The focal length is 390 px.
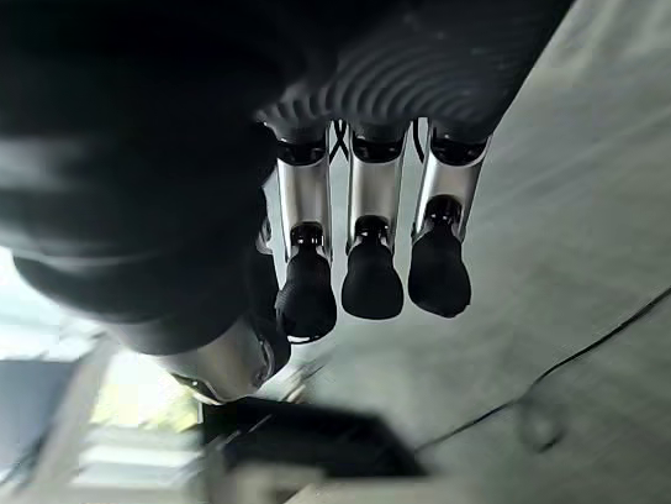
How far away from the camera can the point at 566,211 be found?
66.5cm

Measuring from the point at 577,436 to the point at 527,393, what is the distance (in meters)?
0.100

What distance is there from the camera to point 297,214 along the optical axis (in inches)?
5.96

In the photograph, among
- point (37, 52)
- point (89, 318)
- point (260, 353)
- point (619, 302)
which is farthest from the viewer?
point (619, 302)

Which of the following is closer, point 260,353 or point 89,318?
point 89,318

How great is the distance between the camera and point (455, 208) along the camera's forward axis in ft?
0.492

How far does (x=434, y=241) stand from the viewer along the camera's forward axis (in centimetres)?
14.6

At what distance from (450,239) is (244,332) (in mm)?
94

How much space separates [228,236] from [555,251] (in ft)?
2.348

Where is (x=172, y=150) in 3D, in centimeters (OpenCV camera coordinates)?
(-2.1, -1.3, 5.1)

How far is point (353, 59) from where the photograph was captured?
0.068 meters

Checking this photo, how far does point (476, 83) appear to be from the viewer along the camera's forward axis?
0.244 ft

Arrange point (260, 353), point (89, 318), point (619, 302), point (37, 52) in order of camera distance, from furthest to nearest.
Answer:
point (619, 302), point (260, 353), point (89, 318), point (37, 52)

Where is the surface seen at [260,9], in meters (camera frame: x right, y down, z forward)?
(-0.010, -0.031, 0.054)

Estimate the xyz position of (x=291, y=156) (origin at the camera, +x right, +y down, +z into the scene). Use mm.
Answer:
(-15, -33, 139)

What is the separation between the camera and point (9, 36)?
0.131 ft

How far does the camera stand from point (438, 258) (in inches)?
5.54

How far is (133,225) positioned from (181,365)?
35mm

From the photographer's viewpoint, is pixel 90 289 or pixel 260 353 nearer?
pixel 90 289

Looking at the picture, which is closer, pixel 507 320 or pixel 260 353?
pixel 260 353

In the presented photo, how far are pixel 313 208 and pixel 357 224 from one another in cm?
2.1

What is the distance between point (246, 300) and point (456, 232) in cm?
9.9

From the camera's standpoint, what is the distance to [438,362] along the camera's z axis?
0.849m
